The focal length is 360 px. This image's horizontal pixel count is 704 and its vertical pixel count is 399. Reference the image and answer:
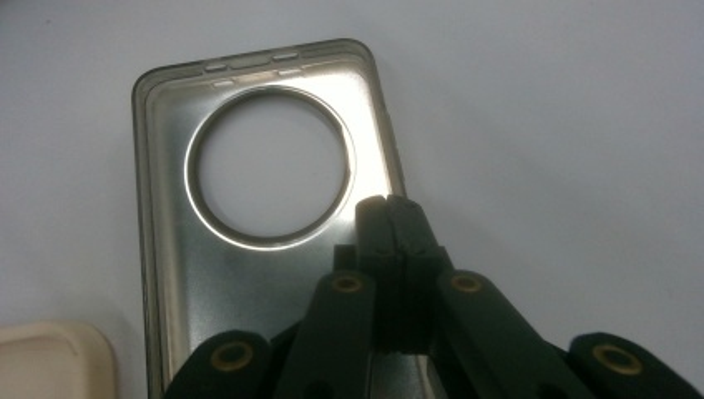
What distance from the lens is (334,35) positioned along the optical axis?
0.450 feet

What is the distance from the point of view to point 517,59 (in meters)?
0.134

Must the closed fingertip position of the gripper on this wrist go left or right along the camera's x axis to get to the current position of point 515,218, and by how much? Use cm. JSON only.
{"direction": "right", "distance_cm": 4.5}

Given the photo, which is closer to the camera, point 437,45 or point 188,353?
point 188,353

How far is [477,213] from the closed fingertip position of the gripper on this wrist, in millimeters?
33

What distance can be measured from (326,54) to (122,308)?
0.361ft

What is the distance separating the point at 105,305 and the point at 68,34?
0.343 feet

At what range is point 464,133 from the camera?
12.7cm

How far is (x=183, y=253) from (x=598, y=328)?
0.431 feet

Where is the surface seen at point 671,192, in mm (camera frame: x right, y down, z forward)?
(107, -2, 120)

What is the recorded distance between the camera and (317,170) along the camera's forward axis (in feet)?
0.405

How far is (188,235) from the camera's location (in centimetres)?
11.7

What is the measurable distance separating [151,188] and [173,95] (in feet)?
0.114

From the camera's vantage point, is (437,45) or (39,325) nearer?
(39,325)

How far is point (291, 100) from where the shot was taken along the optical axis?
130mm

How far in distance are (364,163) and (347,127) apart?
0.016 meters

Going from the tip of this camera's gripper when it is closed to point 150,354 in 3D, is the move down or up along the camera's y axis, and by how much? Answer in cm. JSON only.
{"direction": "down", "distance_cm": 4.0}

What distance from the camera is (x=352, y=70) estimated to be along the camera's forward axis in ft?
0.433

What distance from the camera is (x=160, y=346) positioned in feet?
0.356

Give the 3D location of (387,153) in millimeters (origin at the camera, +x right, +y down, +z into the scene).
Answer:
(12, -16, 123)

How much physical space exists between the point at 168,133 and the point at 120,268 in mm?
47

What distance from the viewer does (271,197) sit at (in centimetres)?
12.1

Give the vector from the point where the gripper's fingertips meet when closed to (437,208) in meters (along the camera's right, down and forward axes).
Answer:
(0.020, -0.004, 0.007)

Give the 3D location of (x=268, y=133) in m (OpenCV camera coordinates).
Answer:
(-0.029, -0.023, 0.127)

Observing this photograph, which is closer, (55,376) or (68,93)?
(55,376)
